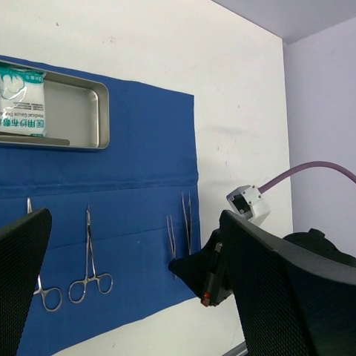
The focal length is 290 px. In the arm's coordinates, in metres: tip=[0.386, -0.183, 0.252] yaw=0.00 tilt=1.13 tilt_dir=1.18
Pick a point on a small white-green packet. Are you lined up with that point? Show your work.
Small white-green packet: at (18, 90)
Going straight down, the gripper lands at: (12, 211)
Gap right in the image ≈ -0.009 m, ignoring height (the point only appears right of the landing spot because of the viewpoint)
Gap up in the image ≈ 0.132 m
Image right, in the arm's axes = (cos(yaw), sin(yaw)) = (cos(0.00), sin(0.00)) = (1.000, 0.000)
Image up, in the arm's axes = (-sin(yaw), cos(yaw)) = (0.000, 1.000)
Move = gap right × image right + gap up × image up = -0.009 × (1.000, 0.000) + 0.132 × (0.000, 1.000) = (-0.009, 0.132) m
Target = tip + move = (0.386, -0.183) + (-0.009, 0.132) = (0.377, -0.051) m
Distance to move = √((-0.009)² + 0.132²) = 0.132 m
Lined up (within 0.02 m)? 0.132 ≥ 0.02, so no
